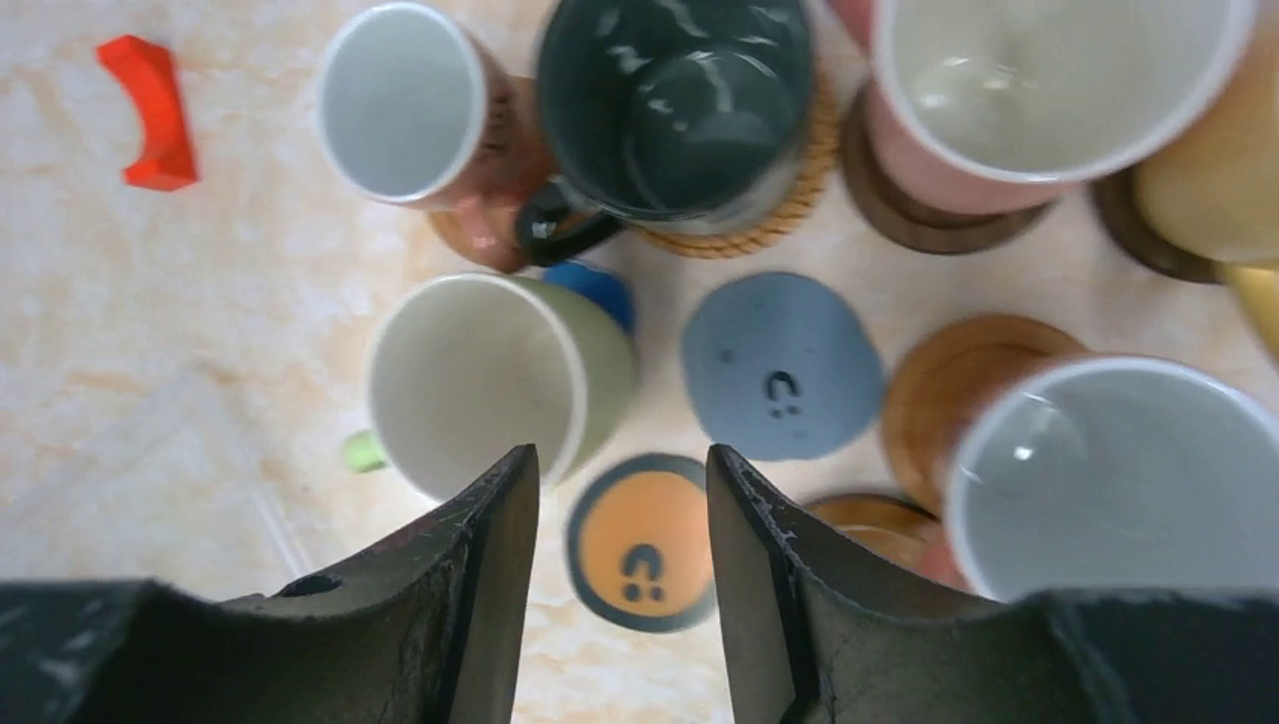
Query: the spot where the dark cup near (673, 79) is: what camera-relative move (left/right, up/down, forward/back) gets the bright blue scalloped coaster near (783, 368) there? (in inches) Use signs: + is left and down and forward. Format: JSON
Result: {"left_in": 1.9, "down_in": -4.9, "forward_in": -0.4}
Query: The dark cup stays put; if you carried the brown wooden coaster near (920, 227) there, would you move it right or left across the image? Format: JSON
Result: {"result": "left"}
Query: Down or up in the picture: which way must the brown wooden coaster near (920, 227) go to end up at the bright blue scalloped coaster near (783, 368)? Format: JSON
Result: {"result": "down"}
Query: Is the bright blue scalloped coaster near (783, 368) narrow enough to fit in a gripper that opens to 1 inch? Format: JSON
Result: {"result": false}
